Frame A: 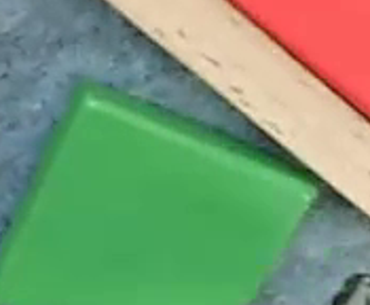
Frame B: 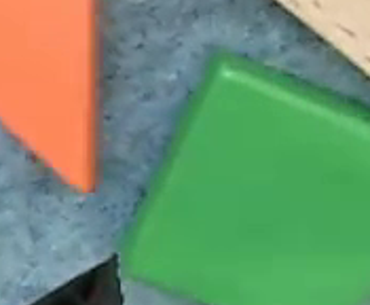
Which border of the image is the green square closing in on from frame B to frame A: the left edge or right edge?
left edge
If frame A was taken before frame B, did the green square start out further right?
no
